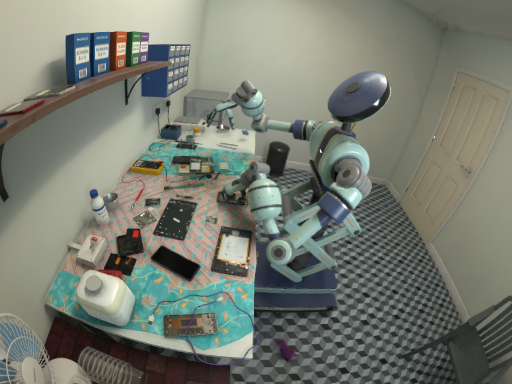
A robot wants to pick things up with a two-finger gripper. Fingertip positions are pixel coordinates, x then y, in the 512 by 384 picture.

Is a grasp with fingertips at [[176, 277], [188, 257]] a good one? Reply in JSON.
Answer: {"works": true}

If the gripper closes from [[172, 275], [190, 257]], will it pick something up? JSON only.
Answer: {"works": true}

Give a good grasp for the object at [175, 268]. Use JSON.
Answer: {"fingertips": [[167, 272], [182, 253]]}

